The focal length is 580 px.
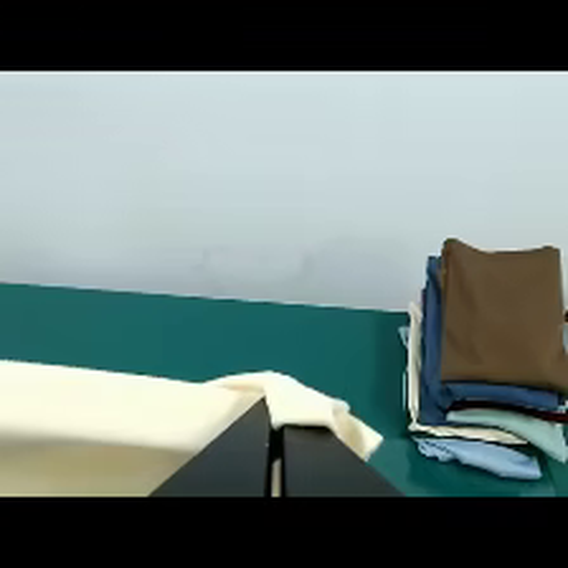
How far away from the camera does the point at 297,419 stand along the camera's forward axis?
0.139 metres

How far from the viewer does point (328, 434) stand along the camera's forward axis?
12.9 centimetres

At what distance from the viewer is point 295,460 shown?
0.392 feet

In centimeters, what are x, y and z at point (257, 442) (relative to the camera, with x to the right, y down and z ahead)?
(0.2, 2.8, 12.7)

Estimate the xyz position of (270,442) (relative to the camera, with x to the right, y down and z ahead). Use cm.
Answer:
(0.5, 2.9, 13.2)

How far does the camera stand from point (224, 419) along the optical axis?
0.155 meters

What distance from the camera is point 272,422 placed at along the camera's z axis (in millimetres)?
140

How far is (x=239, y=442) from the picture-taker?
0.127 m

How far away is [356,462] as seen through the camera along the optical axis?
0.115m

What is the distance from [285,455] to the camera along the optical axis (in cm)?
12.2

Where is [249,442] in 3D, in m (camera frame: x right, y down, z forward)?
(0.001, 0.028, 0.127)

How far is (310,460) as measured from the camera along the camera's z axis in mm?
117

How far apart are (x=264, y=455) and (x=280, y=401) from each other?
0.090ft
